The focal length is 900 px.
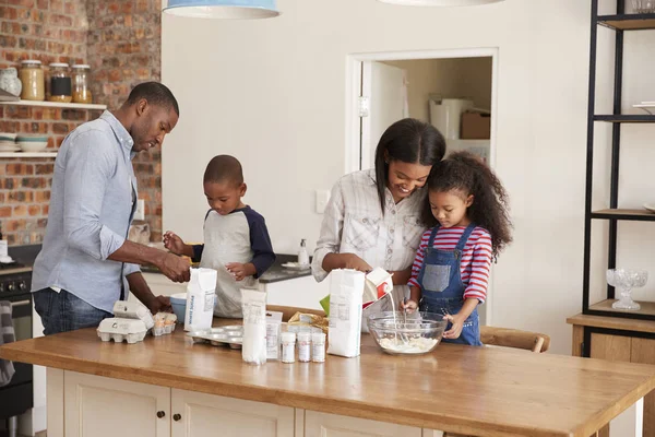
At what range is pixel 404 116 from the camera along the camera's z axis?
18.1ft

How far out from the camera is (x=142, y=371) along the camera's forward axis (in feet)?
8.16

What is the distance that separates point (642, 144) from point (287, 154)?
190 cm

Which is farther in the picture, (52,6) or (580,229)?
(52,6)

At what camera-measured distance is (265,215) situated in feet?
16.8

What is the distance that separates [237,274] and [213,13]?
91 centimetres

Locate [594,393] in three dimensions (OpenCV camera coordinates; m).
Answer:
(0.67, 0.44, 2.26)

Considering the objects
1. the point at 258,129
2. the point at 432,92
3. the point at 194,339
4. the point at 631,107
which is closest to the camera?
the point at 194,339

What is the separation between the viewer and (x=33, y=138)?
16.7 feet

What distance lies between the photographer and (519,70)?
4371 millimetres

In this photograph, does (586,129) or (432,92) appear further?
(432,92)

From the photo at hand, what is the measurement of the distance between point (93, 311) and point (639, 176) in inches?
100

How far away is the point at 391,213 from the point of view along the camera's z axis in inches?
118

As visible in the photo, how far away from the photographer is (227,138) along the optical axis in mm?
5242

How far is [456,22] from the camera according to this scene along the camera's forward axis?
4500mm

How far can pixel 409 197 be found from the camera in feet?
9.91

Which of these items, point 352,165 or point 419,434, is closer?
point 419,434

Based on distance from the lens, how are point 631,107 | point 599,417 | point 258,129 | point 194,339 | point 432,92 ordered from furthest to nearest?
point 432,92 → point 258,129 → point 631,107 → point 194,339 → point 599,417

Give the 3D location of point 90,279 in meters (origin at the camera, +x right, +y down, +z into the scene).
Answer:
(-0.77, 0.20, 2.94)

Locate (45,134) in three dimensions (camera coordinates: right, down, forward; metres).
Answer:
(-1.67, -0.50, 5.36)

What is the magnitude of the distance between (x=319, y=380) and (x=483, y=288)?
0.72 m

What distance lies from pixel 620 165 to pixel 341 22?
165 cm

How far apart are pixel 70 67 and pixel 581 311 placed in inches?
131
